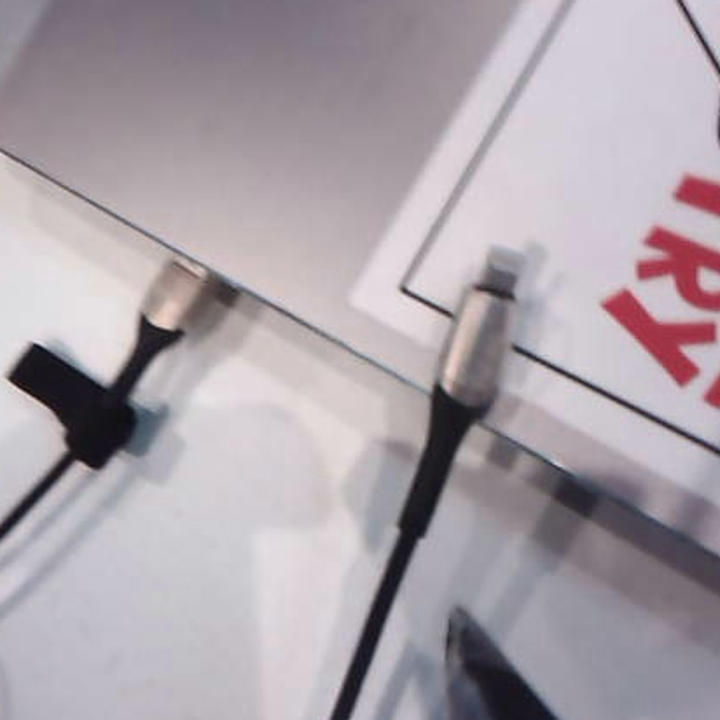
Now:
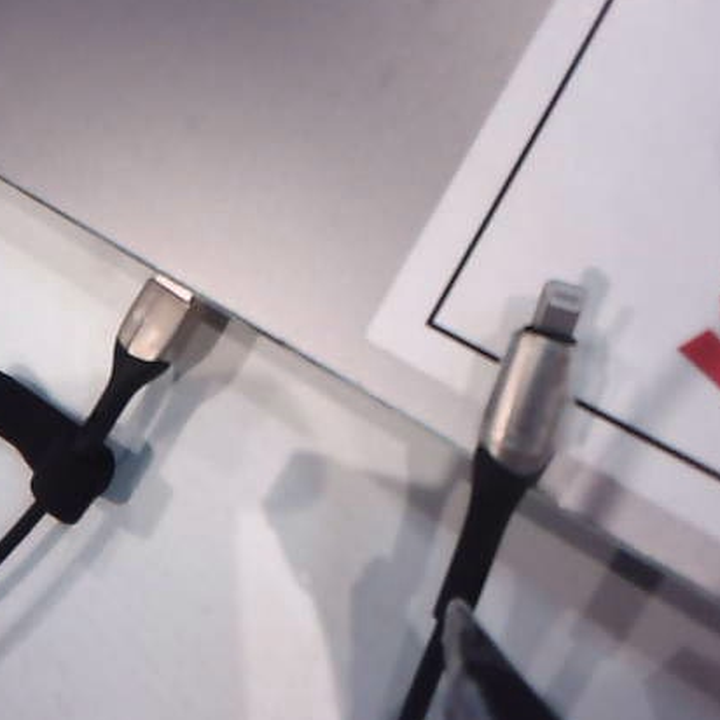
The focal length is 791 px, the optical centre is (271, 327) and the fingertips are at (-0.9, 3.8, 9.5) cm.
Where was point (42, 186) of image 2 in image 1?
[80, 182]
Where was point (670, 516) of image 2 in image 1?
[591, 440]
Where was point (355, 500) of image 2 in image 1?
[341, 448]
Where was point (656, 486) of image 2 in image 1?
[580, 416]
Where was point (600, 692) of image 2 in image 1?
[542, 600]
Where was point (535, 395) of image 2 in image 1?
[481, 341]
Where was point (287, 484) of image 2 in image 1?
[284, 435]
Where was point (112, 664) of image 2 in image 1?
[130, 594]
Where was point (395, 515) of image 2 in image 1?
[375, 460]
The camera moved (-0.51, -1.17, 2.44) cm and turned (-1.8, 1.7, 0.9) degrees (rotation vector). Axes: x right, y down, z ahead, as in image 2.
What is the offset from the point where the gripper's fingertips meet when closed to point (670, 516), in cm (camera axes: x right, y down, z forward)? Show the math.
Match in image 1: (591, 440)
Lens distortion: small
With the camera's turn undone = (591, 440) rotated by (1.8, -1.7, -0.9) degrees = (564, 409)
Shift in y = 409 - 516 = -107 px
Pixels from centre = 409 - 327 = 82 px
Depth = (focal length * move down - pixels from centre * move ahead) / shift = (791 * (-1.17) - 82 * 2.44) / (-107) = (-925.47 - 200.08) / (-107) = -1125.55 / (-107) = 10.5 cm
Right of the camera = (x - centre x) * depth / focal length = (670 - 271) * 10.5 / 791 = 5.3 cm
Down from the camera = (y - centre y) * depth / focal length = (516 - 327) * 10.5 / 791 = 2.5 cm
Offset = (right, down, depth) - fingertips = (5.3, 2.5, 10.5) - (-0.9, 3.8, 9.5) = (6.2, -1.3, 1.0) cm
Would the fingertips close on that exact spot? no
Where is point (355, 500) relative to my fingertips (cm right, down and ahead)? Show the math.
Match in image 1: (341, 448)
Lens distortion: small
With the camera's turn undone = (341, 448) rotated by (1.8, -1.7, -0.9) degrees = (319, 422)
Shift in y = 422 - 500 = -78 px
Pixels from centre = 422 - 327 = 95 px
Depth = (focal length * move down - pixels from centre * move ahead) / shift = (791 * (-1.17) - 95 * 2.44) / (-78) = (-925.47 - 231.8) / (-78) = -1157.27 / (-78) = 14.8 cm
Right of the camera = (x - centre x) * depth / focal length = (355 - 271) * 14.8 / 791 = 1.6 cm
Down from the camera = (y - centre y) * depth / focal length = (500 - 327) * 14.8 / 791 = 3.2 cm
Offset = (right, down, depth) - fingertips = (1.6, 3.2, 14.8) - (-0.9, 3.8, 9.5) = (2.5, -0.6, 5.3) cm
Would the fingertips close on that exact spot? no
